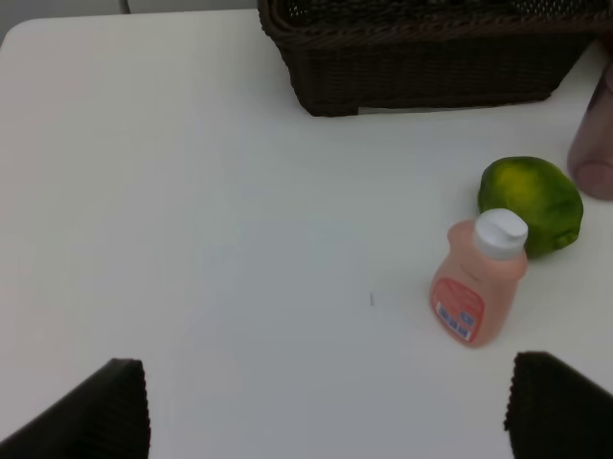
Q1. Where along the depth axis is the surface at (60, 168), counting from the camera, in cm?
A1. 50 centimetres.

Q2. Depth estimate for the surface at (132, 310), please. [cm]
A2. 42 centimetres.

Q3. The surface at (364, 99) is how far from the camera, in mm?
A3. 510 millimetres.

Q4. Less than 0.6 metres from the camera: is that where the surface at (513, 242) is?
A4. Yes.

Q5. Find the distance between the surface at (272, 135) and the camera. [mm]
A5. 523 millimetres.

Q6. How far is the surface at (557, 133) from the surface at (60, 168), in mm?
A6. 432 millimetres.

